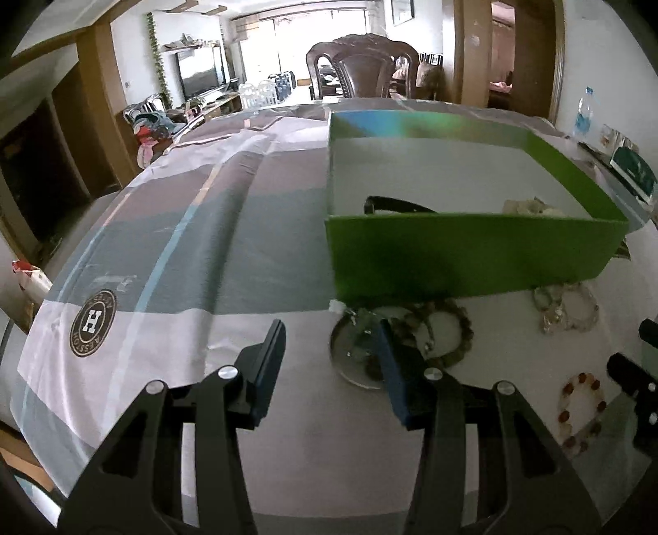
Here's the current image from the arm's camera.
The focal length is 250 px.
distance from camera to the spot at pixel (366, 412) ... 11.7 cm
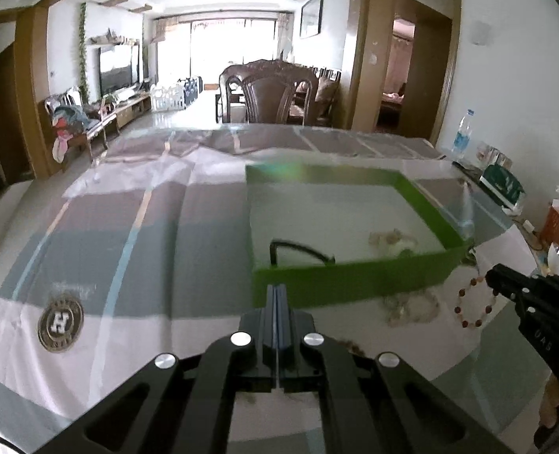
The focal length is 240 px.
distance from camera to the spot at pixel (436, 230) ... 30.6 cm
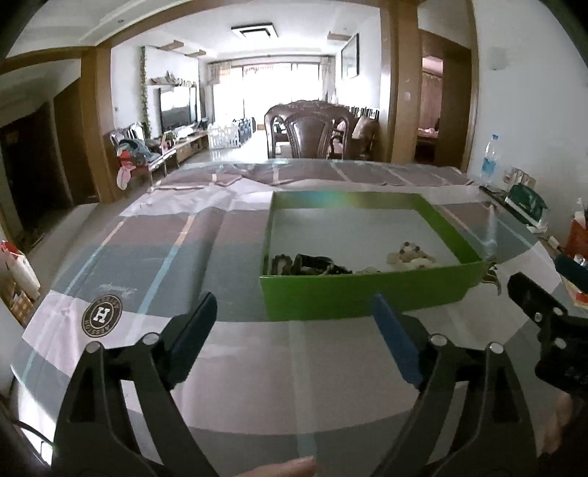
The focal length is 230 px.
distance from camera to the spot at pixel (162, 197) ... 54.0 cm
